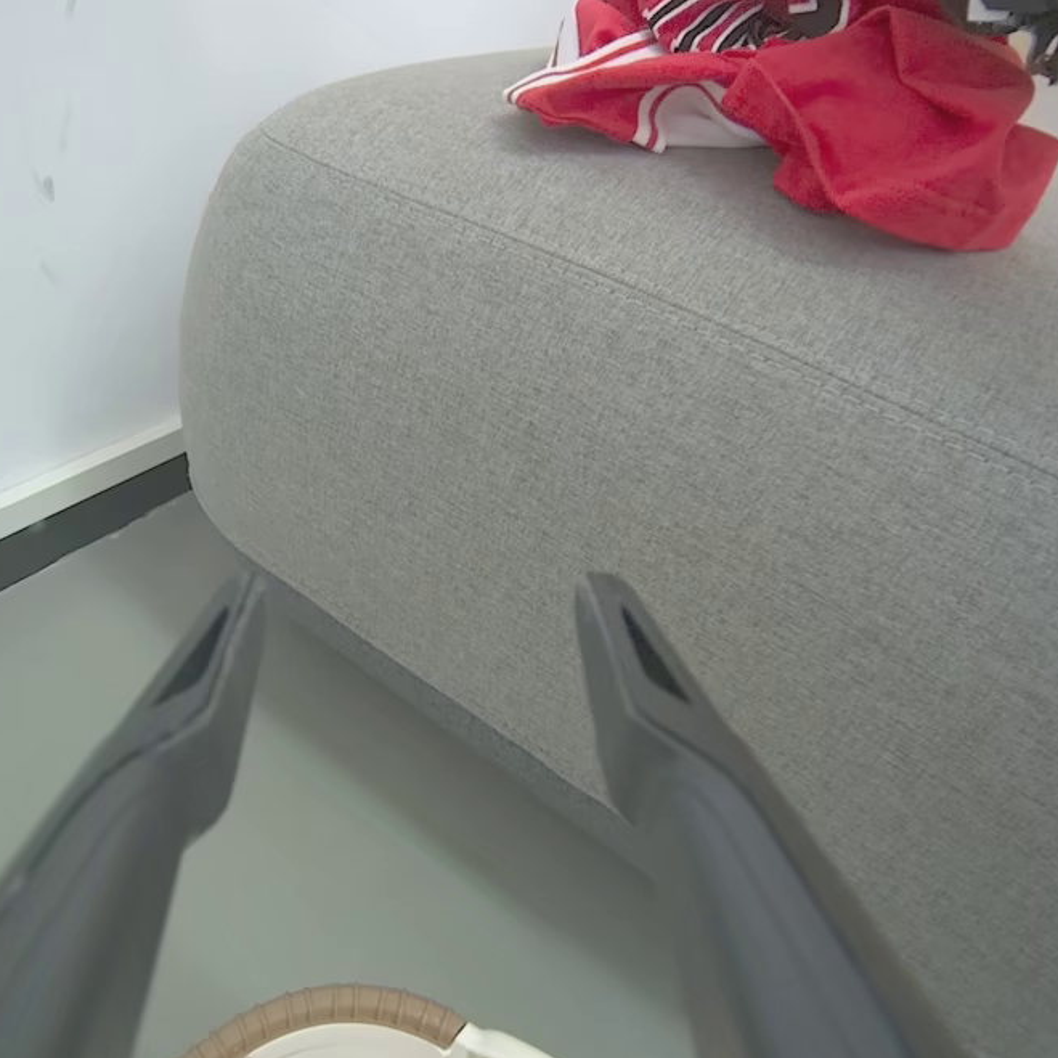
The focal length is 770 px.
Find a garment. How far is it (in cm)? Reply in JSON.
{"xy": [803, 58], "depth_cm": 26.5}
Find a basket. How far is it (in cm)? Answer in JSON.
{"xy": [345, 1049], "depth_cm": 24.8}
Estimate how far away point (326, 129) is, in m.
0.324
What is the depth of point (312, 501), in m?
0.365
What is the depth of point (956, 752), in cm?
24.1
